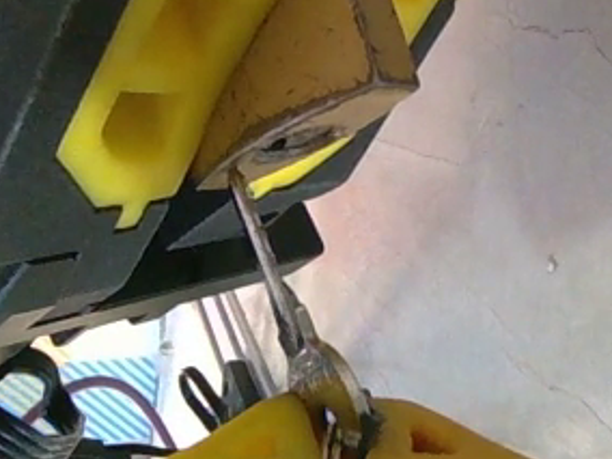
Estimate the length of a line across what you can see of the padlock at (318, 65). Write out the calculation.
Actual size ≈ 1.6 cm
Edges: (261, 29), (389, 109)
Apparent size = √((389 - 261)² + (109 - 29)²) = 151 px
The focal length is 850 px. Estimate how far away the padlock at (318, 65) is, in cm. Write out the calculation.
Distance = focal length · actual size / apparent size = 850 · 1.6 / 151 = 9.0 cm
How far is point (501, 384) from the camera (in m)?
0.242
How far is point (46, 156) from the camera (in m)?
0.078
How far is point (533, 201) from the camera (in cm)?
23.0
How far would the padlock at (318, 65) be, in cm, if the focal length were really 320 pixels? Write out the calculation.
Distance = focal length · actual size / apparent size = 320 · 1.6 / 151 = 3.4 cm
